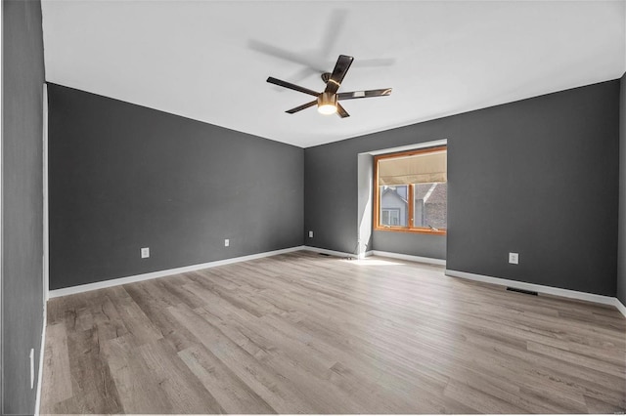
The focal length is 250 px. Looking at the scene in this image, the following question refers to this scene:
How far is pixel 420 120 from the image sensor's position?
3.96m

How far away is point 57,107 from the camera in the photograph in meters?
2.77

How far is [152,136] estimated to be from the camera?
3.46 m

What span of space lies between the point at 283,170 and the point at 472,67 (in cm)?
366

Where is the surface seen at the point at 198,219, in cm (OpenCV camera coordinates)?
(-182, 18, 394)

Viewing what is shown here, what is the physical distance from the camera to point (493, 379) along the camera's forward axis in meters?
1.50

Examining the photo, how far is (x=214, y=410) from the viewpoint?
1.28 meters

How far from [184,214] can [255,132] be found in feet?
6.34

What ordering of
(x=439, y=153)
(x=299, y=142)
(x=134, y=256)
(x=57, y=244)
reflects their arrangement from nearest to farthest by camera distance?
(x=57, y=244), (x=134, y=256), (x=439, y=153), (x=299, y=142)

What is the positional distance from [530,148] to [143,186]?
5.03m

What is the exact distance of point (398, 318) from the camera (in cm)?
229

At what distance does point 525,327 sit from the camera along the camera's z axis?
2.12 metres

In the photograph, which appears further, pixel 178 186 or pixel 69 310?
pixel 178 186

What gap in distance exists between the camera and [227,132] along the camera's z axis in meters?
4.31

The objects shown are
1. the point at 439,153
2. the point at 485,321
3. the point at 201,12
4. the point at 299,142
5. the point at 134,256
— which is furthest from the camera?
the point at 299,142

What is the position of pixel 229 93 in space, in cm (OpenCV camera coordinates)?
(-100, -138, 299)

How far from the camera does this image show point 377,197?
5176mm

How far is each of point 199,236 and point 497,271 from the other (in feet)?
14.2

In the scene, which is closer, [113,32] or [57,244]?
[113,32]

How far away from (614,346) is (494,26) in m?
2.56

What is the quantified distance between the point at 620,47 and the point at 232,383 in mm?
3975

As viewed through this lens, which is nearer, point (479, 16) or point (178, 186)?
point (479, 16)

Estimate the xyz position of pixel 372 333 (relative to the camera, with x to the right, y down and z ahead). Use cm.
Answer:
(48, 102, 202)
